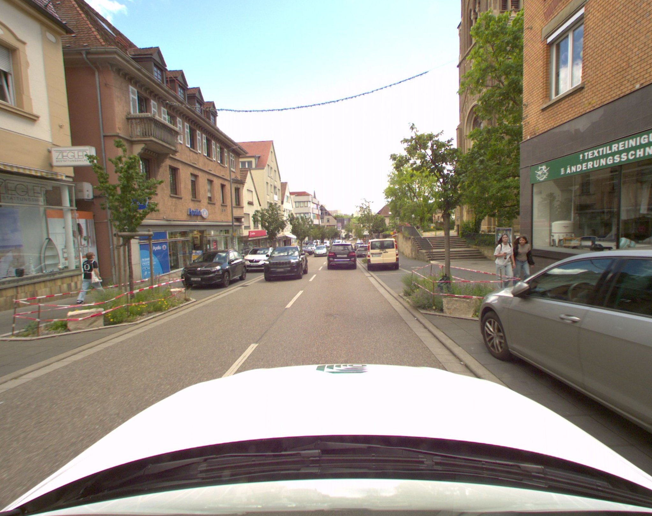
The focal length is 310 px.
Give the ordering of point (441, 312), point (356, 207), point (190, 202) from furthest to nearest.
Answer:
point (356, 207) > point (190, 202) > point (441, 312)

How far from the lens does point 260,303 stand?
29.2ft

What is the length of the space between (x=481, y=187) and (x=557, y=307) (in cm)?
1820

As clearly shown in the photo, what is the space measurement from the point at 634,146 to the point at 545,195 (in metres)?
3.66

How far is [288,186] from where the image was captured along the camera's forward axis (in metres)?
59.7

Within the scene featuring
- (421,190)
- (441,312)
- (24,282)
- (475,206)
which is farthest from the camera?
(421,190)

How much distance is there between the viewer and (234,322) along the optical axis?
6.73 metres

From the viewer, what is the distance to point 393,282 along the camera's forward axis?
12.2 metres

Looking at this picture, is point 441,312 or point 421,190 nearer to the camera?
point 441,312

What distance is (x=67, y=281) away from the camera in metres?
10.8

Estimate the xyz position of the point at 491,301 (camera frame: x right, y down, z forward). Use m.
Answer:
(2.21, 0.56, 4.05)

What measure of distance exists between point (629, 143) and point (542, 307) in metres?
6.26

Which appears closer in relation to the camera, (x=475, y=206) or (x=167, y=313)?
(x=167, y=313)

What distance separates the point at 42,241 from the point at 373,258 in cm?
1422

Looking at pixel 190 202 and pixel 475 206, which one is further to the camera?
pixel 475 206

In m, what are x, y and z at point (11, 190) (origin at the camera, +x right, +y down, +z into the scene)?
(-9.48, -2.04, 9.65)

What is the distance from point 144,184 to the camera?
9.01 m

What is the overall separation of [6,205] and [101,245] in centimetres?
482

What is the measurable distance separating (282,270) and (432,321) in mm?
9640

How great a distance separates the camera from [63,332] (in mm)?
6289

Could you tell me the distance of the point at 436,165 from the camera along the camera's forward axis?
7.67m

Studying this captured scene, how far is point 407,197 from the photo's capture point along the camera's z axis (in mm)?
50490

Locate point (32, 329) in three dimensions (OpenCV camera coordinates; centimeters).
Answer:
(-578, 138, 640)
